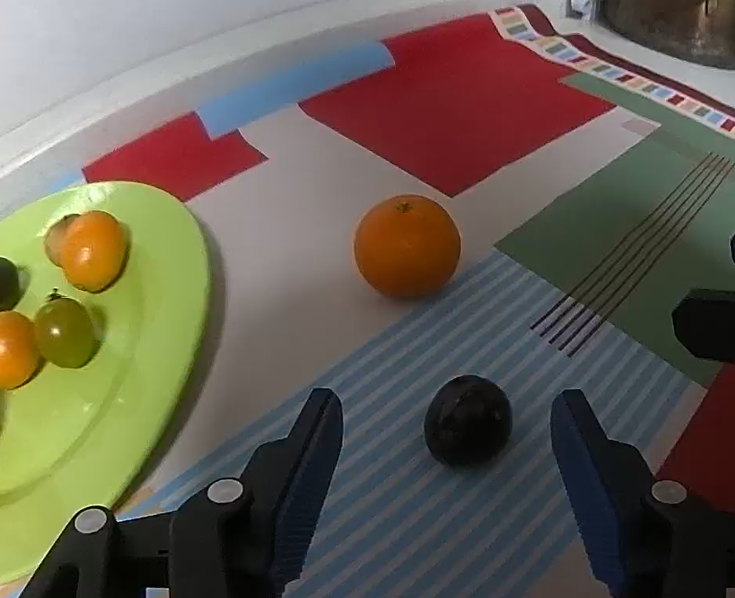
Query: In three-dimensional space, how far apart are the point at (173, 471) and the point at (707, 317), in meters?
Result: Approximately 0.165 meters.
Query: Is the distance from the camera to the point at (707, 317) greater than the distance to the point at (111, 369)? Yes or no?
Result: No.
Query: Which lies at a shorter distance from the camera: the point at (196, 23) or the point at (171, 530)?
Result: The point at (171, 530).
